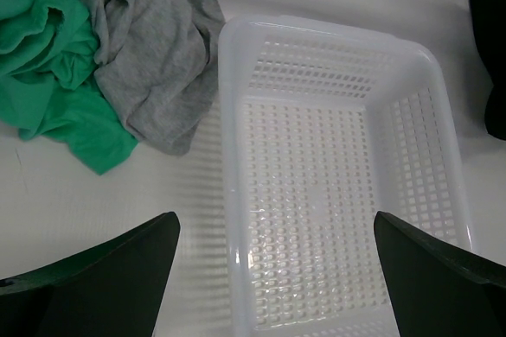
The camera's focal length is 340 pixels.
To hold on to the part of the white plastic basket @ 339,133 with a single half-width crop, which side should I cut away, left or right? left
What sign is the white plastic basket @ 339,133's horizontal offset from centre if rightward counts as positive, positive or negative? positive
